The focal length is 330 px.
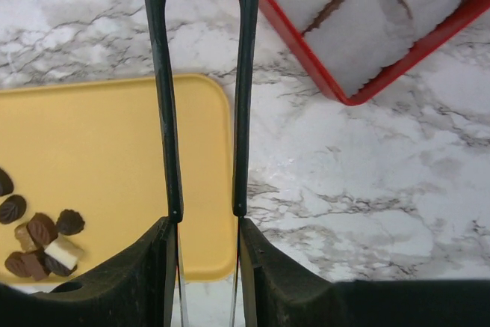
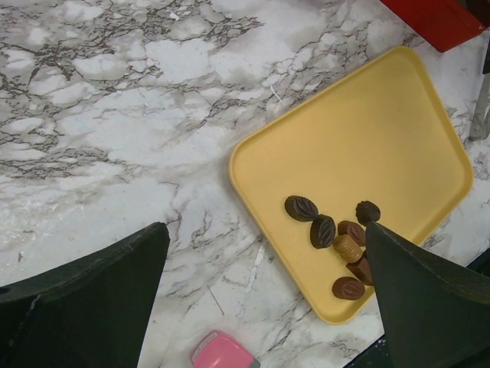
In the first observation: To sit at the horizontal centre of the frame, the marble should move left.
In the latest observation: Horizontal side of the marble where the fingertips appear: right
